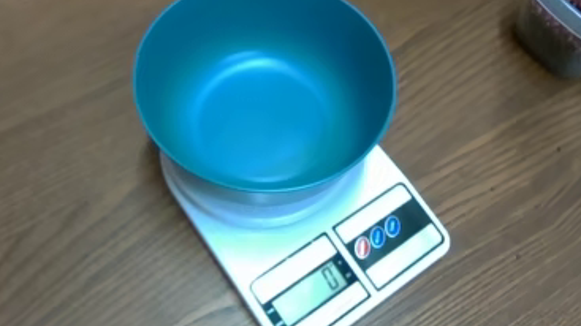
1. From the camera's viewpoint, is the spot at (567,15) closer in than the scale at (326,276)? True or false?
False.
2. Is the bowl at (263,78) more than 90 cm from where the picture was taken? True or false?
False.
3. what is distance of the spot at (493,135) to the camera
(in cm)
44.3 cm.
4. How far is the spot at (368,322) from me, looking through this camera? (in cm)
36.1 cm.
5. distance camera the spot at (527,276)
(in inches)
15.2 in.
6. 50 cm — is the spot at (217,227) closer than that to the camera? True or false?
True.
